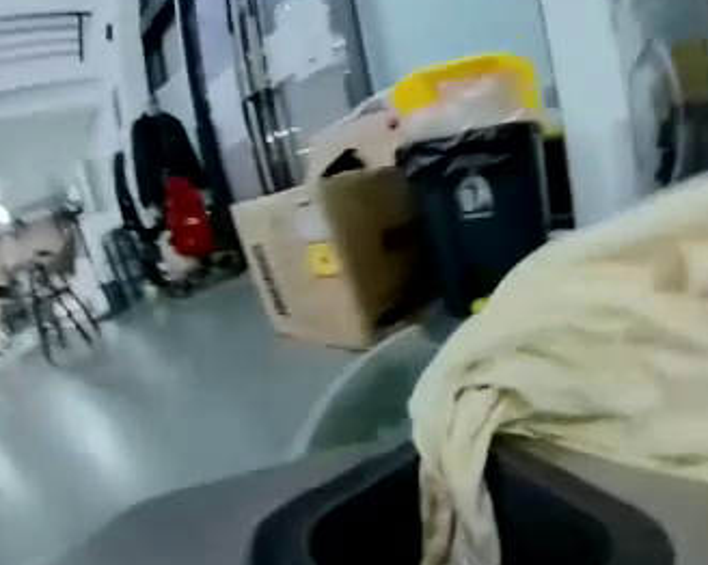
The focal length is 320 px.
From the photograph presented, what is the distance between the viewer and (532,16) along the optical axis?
0.962 metres

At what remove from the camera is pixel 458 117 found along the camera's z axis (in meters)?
0.694

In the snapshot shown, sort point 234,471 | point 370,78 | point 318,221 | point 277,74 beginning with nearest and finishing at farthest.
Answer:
point 234,471 < point 318,221 < point 370,78 < point 277,74

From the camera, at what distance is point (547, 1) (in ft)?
2.257

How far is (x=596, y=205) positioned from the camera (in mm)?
843

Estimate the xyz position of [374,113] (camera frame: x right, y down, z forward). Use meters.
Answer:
(0.052, -0.620, 1.120)

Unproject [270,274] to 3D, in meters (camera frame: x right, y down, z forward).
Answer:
(-0.270, -0.024, 1.083)

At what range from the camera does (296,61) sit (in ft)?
5.807

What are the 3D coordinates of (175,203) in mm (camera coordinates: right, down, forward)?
(-1335, -562, 2368)

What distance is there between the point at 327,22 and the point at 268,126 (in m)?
0.765

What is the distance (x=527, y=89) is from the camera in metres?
0.666

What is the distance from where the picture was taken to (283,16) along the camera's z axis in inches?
67.33

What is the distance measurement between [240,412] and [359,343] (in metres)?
0.370

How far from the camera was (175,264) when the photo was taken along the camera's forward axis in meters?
2.487

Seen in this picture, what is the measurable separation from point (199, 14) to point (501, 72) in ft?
9.355

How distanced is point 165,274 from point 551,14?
2.998 m

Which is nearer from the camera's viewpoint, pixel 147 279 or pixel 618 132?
pixel 618 132

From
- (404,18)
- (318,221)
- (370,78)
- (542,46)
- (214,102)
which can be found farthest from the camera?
(214,102)

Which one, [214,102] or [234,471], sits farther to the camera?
[214,102]

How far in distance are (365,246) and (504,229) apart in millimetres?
371

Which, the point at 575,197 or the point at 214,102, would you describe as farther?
the point at 214,102

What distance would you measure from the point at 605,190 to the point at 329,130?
3.480 feet

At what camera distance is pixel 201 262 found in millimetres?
2605
